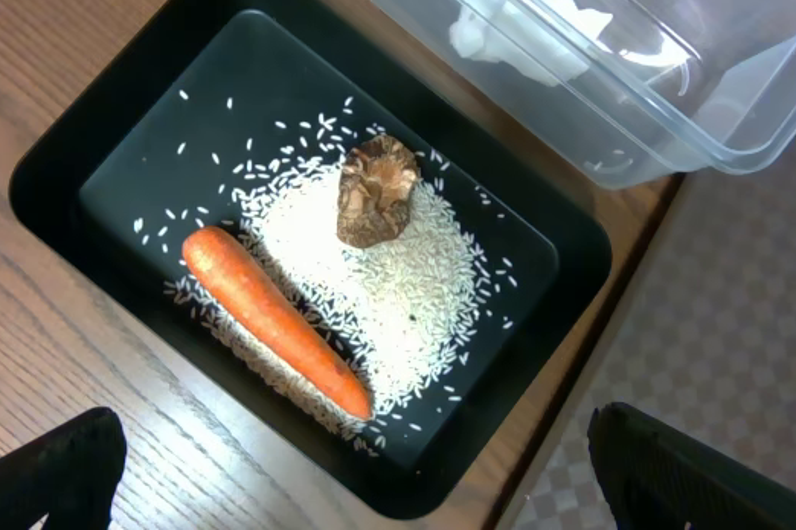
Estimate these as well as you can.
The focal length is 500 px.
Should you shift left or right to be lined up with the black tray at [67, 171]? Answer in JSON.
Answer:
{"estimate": "left"}
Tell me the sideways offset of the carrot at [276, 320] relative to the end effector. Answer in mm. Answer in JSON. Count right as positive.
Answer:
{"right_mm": -42}
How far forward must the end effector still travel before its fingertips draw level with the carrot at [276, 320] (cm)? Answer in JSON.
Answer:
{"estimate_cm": 14.7}
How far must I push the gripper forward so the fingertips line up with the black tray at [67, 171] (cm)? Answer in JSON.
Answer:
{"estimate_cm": 19.3}
